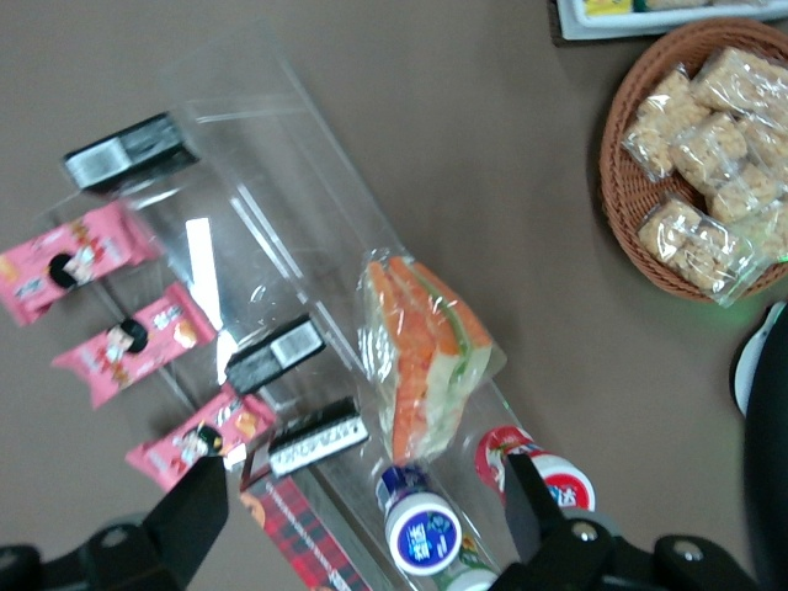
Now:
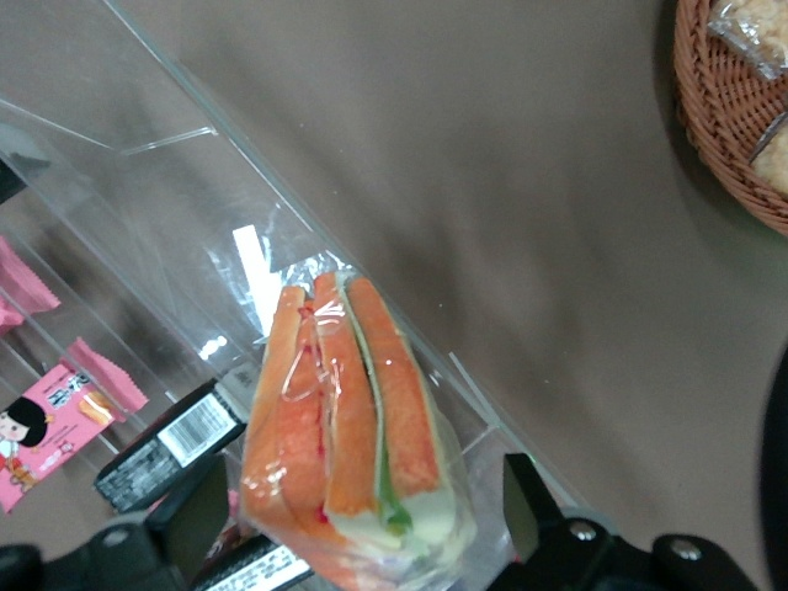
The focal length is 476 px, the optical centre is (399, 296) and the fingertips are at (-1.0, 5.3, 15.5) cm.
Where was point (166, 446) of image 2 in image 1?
[274, 352]
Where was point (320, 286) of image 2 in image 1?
[394, 264]
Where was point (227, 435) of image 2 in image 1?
[313, 350]
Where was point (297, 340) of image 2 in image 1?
[392, 290]
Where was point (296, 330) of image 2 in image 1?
[388, 285]
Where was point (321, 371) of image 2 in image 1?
[414, 305]
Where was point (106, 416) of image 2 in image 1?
[188, 342]
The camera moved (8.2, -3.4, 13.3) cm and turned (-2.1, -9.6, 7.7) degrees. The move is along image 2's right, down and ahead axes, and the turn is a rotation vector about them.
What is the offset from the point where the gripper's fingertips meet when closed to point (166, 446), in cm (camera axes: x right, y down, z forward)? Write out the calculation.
Same point in image 1: (274, 352)
Lens distortion: small
Corrected for the turn = (274, 352) rotated by (2.1, 9.6, -7.7) degrees = (364, 344)
Disparity in x = 364 − 166 = 198 px
Pixels from centre = 364 − 399 = -35 px
Depth = (focal length × move right − pixels from centre × move ahead) ÷ disparity = (476 × 8.2 − (-35) × 13.3) ÷ 198 = (3903.2 − (-465.5)) ÷ 198 = 4368.7 ÷ 198 = 22.1 cm
Right of the camera ≈ -10.9 cm
Down from the camera ≈ 7.1 cm
From the fingertips = (right, down, depth) − fingertips = (-10.9, 7.1, 22.1) − (-1.0, 5.3, 15.5) = (-9.9, 1.8, 6.6) cm
Would the fingertips close on that exact spot? no
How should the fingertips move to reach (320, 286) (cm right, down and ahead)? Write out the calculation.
Same point in image 1: (394, 264)
Lens distortion: small
Corrected for the turn = (394, 264) rotated by (2.1, 9.6, -7.7) degrees = (469, 242)
Disparity in x = 469 − 320 = 149 px
Pixels from centre = 469 − 399 = 70 px
Depth = (focal length × move right − pixels from centre × move ahead) ÷ disparity = (476 × 8.2 − 70 × 13.3) ÷ 149 = (3903.2 − 931) ÷ 149 = 2972.2 ÷ 149 = 19.9 cm
Right of the camera = (x − centre x) × depth ÷ focal length = (320 − 399) × 19.9 ÷ 476 = -3.3 cm
Down from the camera = (y − centre y) × depth ÷ focal length = (286 − 296) × 19.9 ÷ 476 = -0.4 cm
From the fingertips = (right, down, depth) − fingertips = (-3.3, -0.4, 19.9) − (-1.0, 5.3, 15.5) = (-2.3, -5.7, 4.4) cm
Would the fingertips close on that exact spot? no
